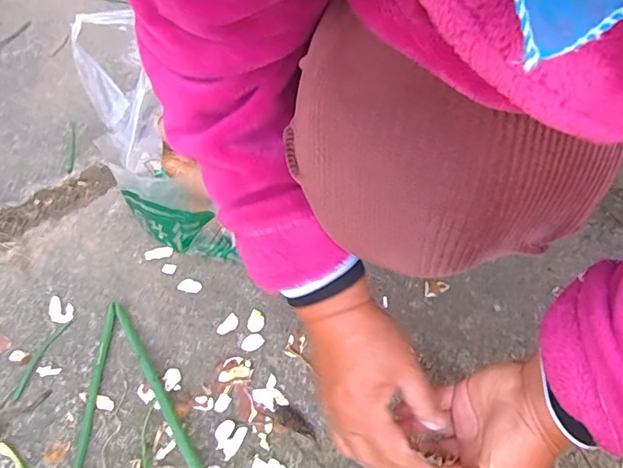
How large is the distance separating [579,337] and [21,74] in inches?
32.97

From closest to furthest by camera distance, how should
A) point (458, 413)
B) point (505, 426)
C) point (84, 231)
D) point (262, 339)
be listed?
point (505, 426)
point (458, 413)
point (262, 339)
point (84, 231)

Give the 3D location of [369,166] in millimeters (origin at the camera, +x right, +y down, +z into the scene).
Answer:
(24, -28, 204)

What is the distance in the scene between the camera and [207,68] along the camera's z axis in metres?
0.295

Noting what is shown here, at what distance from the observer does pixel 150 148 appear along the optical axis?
1.980 ft

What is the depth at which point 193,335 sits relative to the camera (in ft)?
1.758

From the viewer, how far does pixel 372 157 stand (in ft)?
0.663

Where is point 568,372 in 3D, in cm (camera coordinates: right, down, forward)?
(14.9, 8.0, 28.4)

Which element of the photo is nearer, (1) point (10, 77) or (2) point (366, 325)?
(2) point (366, 325)

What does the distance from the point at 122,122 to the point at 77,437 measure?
37.8 cm

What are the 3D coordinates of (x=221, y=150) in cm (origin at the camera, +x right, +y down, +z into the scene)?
(-5.7, -5.3, 31.2)

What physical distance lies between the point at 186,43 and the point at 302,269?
0.161 metres

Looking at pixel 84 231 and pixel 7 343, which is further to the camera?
pixel 84 231

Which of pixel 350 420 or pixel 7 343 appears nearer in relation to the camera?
pixel 350 420

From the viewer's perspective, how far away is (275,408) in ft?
1.582

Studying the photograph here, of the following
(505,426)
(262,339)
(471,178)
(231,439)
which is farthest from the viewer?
(262,339)

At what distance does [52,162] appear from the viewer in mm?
666

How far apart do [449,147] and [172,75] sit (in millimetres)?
200

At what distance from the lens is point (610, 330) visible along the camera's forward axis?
0.267 metres

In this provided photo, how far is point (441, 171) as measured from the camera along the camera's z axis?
0.194 metres

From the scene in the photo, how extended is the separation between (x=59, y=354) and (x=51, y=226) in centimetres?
17.6

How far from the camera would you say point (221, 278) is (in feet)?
1.863

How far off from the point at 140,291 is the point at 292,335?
7.41 inches
